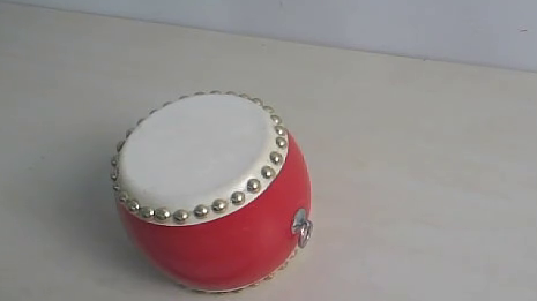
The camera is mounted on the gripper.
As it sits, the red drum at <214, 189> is 0.108 m tall.
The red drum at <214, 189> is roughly 0.129 m across.
